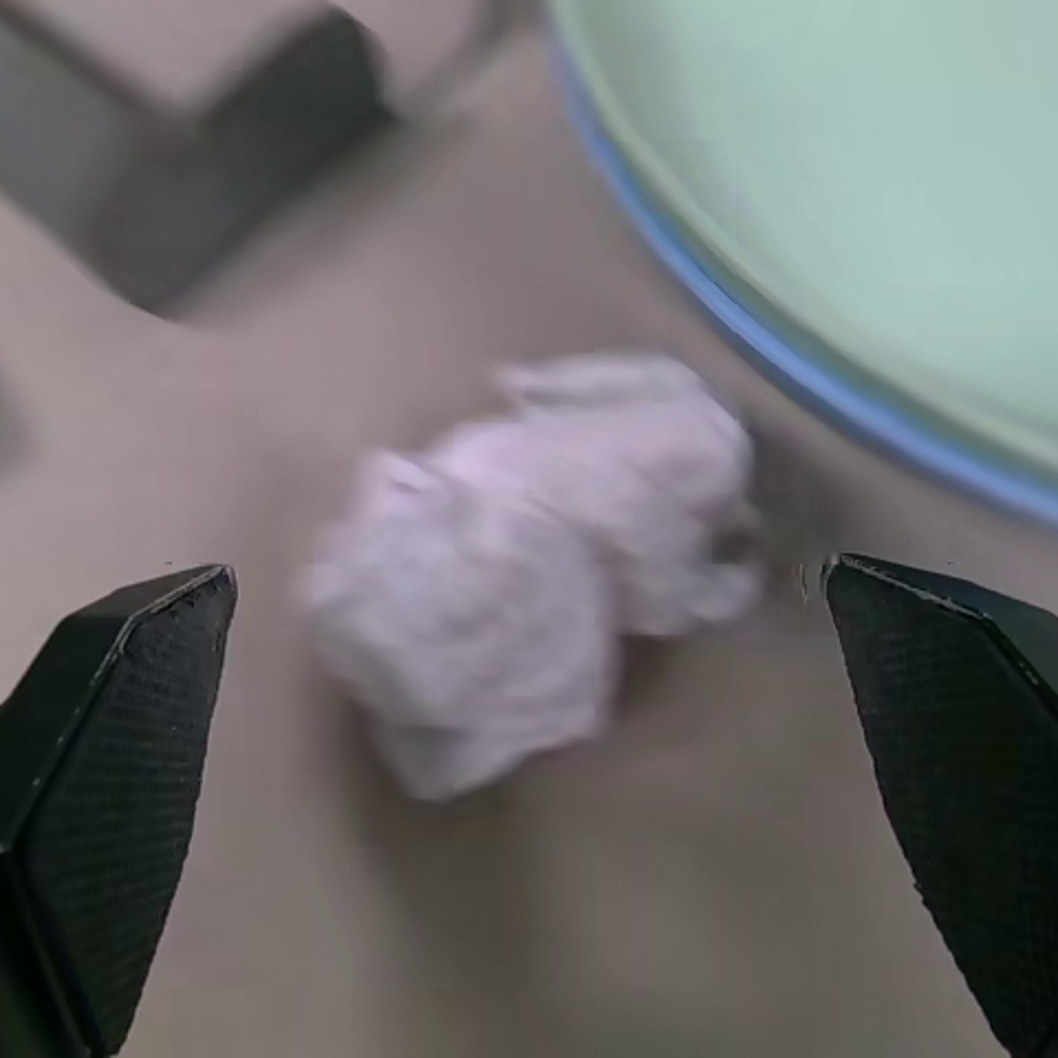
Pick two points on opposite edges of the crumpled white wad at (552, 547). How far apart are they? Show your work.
Physical size ≈ 5.6 cm
Opposite edges: (348, 685), (739, 422)
Size in the image = sqrt((739 - 348)^2 + (685 - 422)^2) = 471 px
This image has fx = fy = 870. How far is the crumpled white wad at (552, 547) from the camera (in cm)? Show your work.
Depth = focal length * physical size / size in the image = 870 * 5.6 / 471 = 10.3 cm
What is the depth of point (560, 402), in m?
0.106
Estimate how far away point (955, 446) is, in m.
0.105
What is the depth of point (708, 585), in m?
0.106
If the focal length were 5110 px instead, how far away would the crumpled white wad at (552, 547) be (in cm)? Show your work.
Depth = focal length * physical size / size in the image = 5110 * 5.6 / 471 = 60.8 cm
